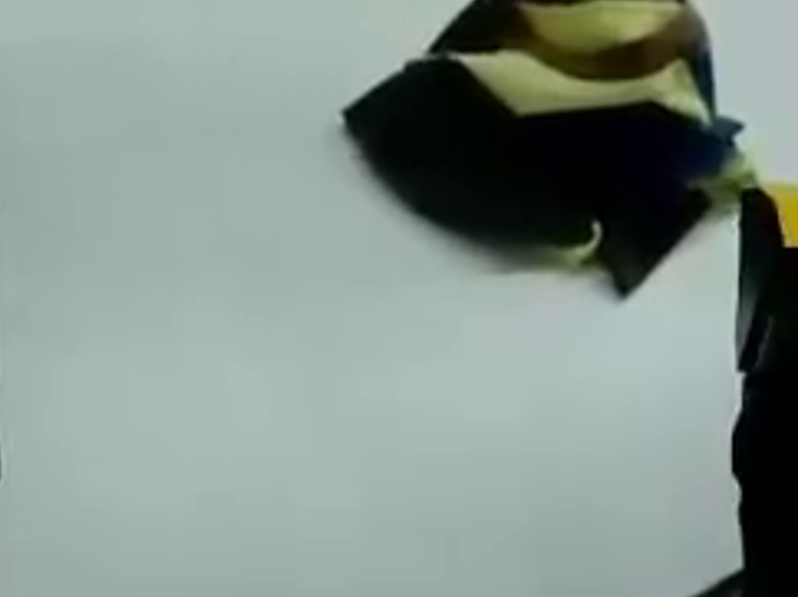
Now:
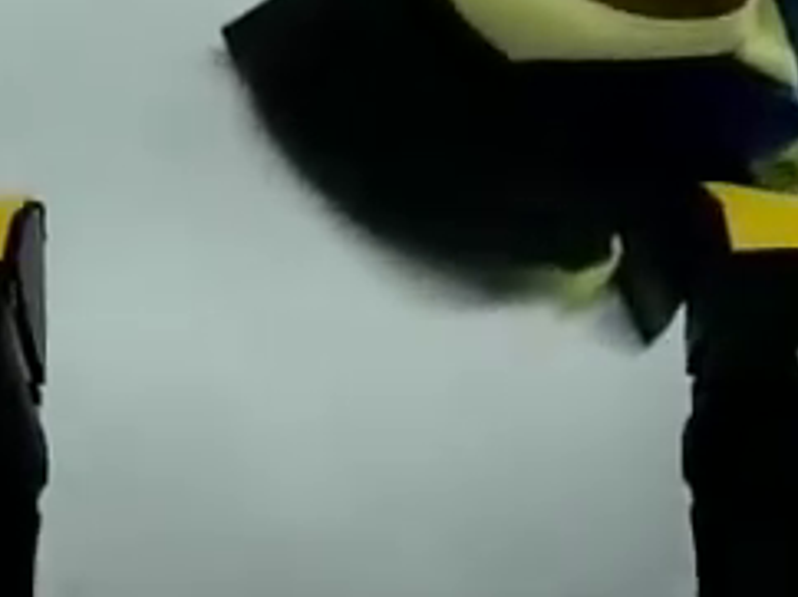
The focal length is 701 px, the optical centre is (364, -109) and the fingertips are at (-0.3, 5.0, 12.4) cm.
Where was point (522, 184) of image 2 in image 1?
[530, 192]
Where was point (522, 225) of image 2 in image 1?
[531, 217]
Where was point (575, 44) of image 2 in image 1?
[555, 102]
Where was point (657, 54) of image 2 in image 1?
[604, 104]
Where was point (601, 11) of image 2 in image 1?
[571, 81]
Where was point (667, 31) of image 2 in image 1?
[610, 89]
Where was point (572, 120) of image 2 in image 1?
[558, 150]
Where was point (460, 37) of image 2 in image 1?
[489, 105]
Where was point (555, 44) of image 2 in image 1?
[543, 103]
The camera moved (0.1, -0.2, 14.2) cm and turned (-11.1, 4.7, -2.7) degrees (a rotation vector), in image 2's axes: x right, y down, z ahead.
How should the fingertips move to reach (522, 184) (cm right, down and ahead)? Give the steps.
Match in image 1: (530, 192)
Lens distortion: too large to triangulate
Estimated depth: about 19.2 cm
Right of the camera: about 4.7 cm
Down from the camera: about 8.7 cm
From the fingertips = (right, down, depth) - fingertips = (4.7, 8.7, 19.2) - (-0.3, 5.0, 12.4) = (5.0, 3.7, 6.8) cm
Between the fingers? no
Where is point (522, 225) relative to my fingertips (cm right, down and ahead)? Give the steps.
Match in image 1: (531, 217)
Lens distortion: too large to triangulate
Estimated depth: about 18.8 cm
Right of the camera: about 4.7 cm
Down from the camera: about 10.0 cm
From the fingertips = (right, down, depth) - fingertips = (4.7, 10.0, 18.8) - (-0.3, 5.0, 12.4) = (5.0, 5.0, 6.4) cm
Between the fingers? no
